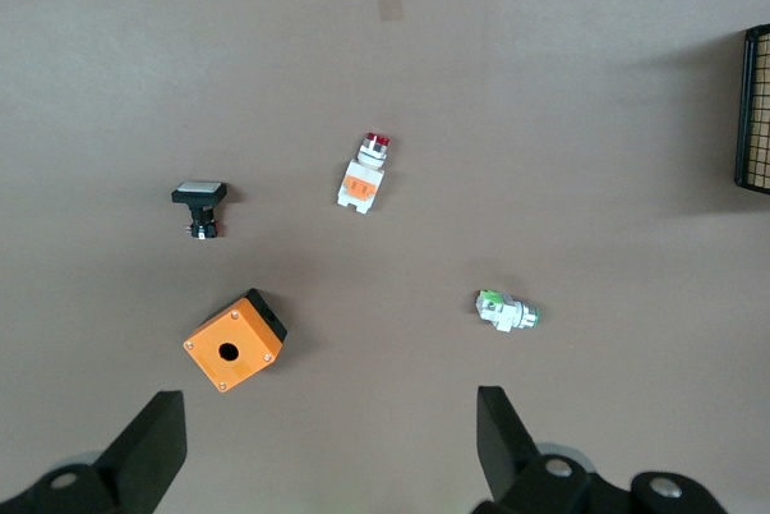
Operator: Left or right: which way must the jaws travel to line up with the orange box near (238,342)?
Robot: left
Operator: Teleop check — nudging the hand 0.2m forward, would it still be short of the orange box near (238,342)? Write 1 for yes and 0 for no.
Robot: 1
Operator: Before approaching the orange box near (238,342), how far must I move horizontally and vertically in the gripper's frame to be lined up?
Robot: left 0.125m / down 0.106m
